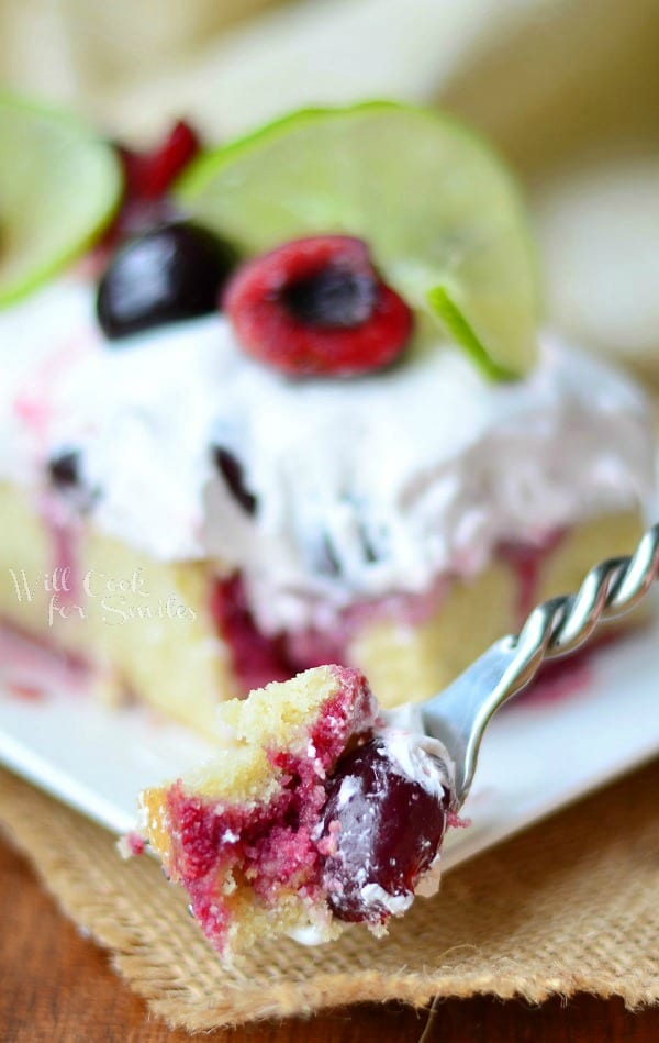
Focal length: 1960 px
### Would you say the spot at pixel <292, 816> is behind the green lime wedge at pixel <394, 210>, depth-wise, from the camera's view?
Options: No | Yes
No

### What is the distance between the camera and the cake on fork at pixel <304, 816>?
Options: 0.192 m | 0.120 m
0.192 m

### Work out how far the cherry at pixel <319, 308> is from the camera's viewpoint.
Options: 0.059 m | 0.569 m | 0.126 m | 0.268 m
0.268 m

### depth of the dark cherry at pixel <378, 833>
Options: 0.188 m | 0.570 m | 0.993 m | 0.327 m
0.188 m

### How far back from the lens is the spot at pixel <504, 417>?
Options: 0.185 m | 0.267 m
0.267 m

